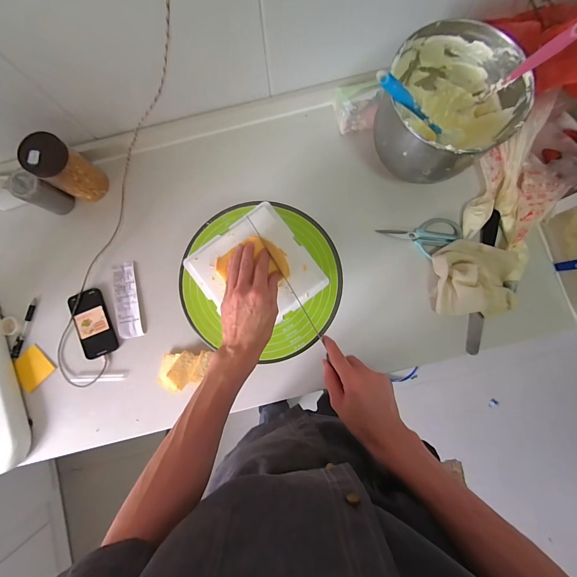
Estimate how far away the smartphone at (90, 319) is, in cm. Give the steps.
Opposite edges: (82, 292), (105, 355)
Actual span across the line of sight ≈ 14.9 cm
Apparent span = √((105 − 82)² + (355 − 292)²) = 67 px
Focal length ≈ 300 px
Depth = focal length × actual span / apparent span = 300 × 14.9 / 67 = 66.7 cm
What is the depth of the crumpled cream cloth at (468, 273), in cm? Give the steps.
Opposite edges: (430, 274), (519, 274)
Actual span across the line of sight ≈ 18.8 cm
Apparent span = 519 − 430 = 89 px
Depth = focal length × actual span / apparent span = 300 × 18.8 / 89 = 63.4 cm
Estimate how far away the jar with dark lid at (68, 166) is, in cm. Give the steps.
Opposite edges: (21, 141), (107, 192)
Actual span across the line of sight ≈ 20.7 cm
Apparent span = √((107 − 21)² + (192 − 141)²) = 100 px
Depth = focal length × actual span / apparent span = 300 × 20.7 / 100 = 62.1 cm
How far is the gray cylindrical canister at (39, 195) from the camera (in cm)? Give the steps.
Opposite edges: (7, 176), (71, 211)
Actual span across the line of sight ≈ 15.7 cm
Apparent span = √((71 − 7)² + (211 − 176)²) = 73 px
Depth = focal length × actual span / apparent span = 300 × 15.7 / 73 = 64.5 cm
